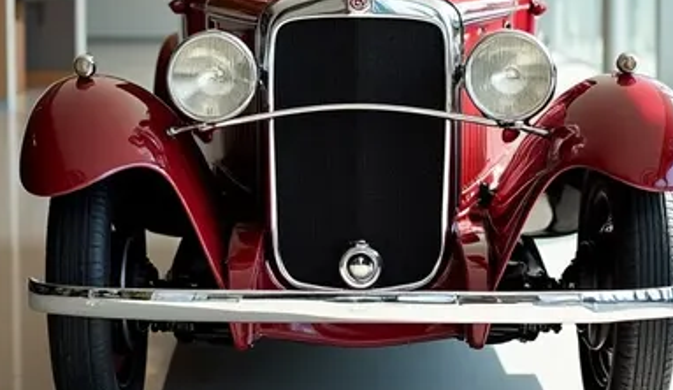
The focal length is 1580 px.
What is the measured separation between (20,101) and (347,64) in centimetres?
1058

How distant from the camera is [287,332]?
358 cm

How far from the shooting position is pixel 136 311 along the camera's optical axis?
334 cm

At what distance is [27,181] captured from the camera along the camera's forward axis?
11.6 feet

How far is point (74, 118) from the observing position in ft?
11.8

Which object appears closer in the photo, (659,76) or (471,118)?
(471,118)

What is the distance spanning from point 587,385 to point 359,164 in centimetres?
86

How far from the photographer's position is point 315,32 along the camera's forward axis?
362cm

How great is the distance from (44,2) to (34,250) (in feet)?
35.9

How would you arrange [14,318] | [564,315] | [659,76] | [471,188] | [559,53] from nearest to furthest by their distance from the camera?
[564,315], [471,188], [14,318], [659,76], [559,53]

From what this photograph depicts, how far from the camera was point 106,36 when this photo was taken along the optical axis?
90.1 feet

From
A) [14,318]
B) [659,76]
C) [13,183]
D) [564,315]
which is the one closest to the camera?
[564,315]

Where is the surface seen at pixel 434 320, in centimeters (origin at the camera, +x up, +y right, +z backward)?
(-26, 20, -330)

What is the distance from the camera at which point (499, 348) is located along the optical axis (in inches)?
184

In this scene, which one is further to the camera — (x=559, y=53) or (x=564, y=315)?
(x=559, y=53)

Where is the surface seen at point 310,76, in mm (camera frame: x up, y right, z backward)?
(272, -60, -3621)

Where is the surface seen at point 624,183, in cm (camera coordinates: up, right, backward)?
(3, 65, -356)

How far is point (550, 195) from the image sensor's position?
4.51 metres

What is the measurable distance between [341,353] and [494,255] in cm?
111

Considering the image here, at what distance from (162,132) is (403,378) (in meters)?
1.09

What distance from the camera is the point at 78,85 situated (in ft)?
12.3

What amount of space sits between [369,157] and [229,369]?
1039mm
